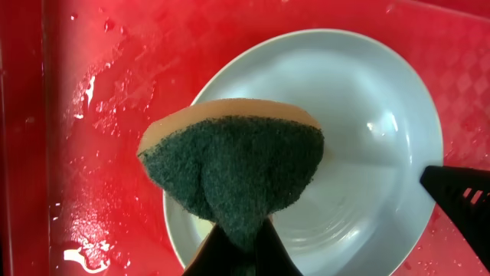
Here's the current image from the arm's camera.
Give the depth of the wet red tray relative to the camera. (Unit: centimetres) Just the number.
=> 13.5
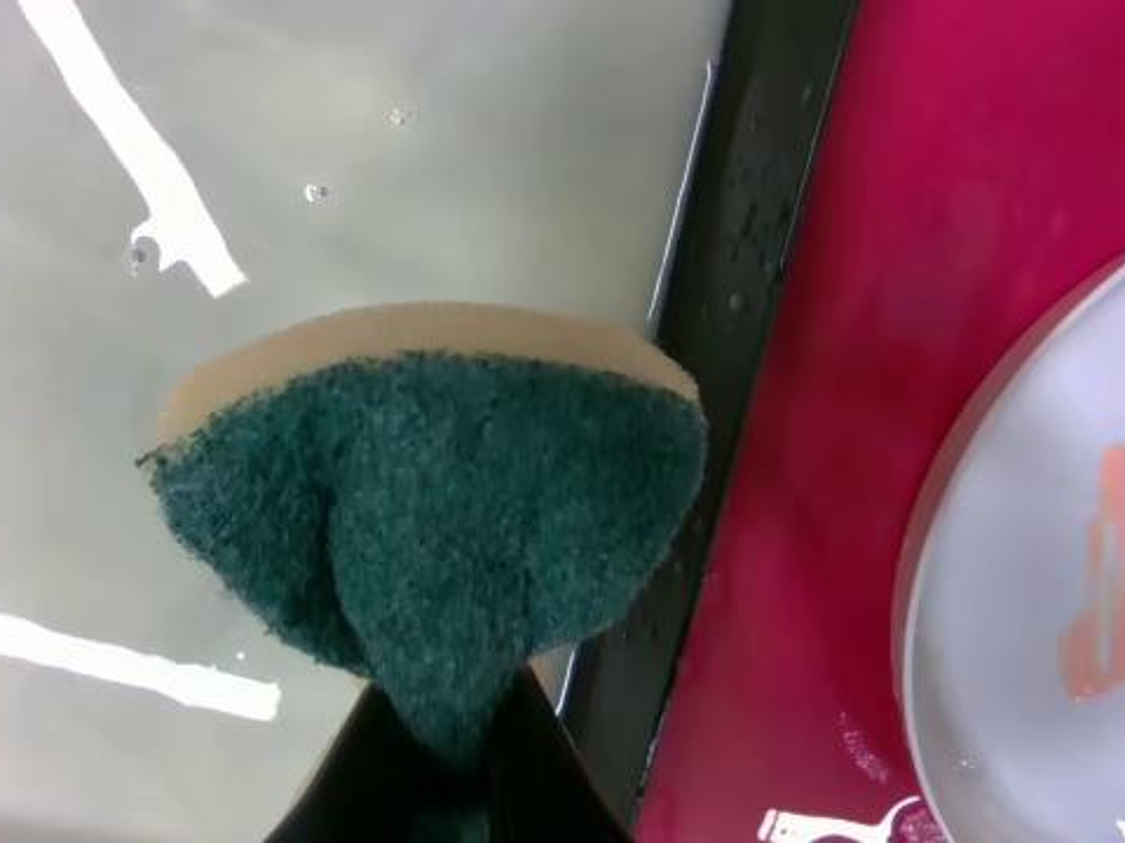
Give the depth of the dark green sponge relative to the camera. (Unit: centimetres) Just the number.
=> 7.5
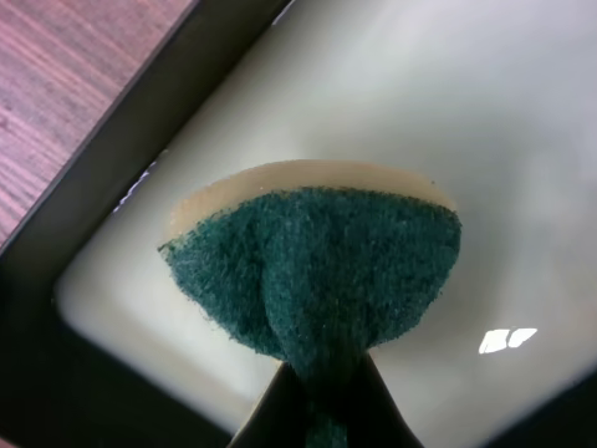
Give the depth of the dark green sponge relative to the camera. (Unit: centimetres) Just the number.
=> 7.7
